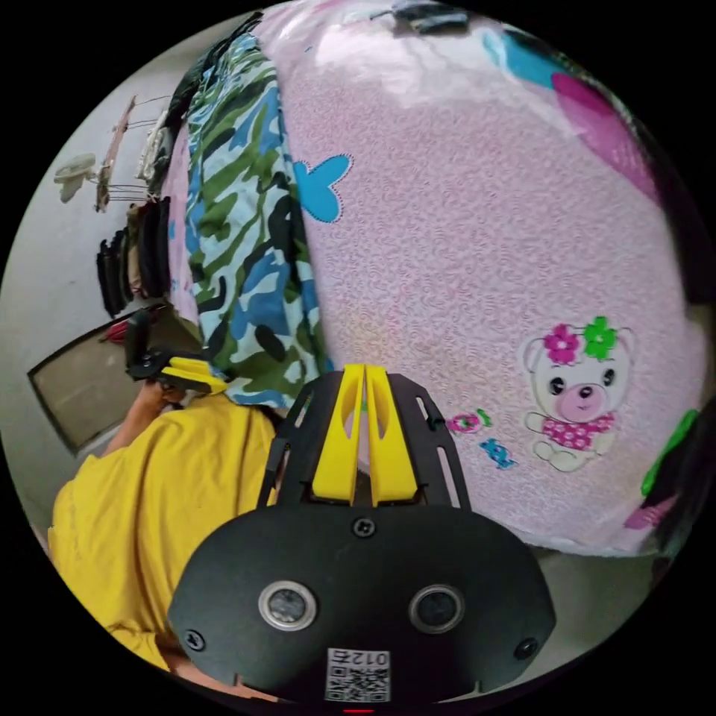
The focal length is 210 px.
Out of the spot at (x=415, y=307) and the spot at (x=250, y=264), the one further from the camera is the spot at (x=250, y=264).
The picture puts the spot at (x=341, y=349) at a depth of 23.3cm.
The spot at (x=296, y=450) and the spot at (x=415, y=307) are 15.0cm apart.
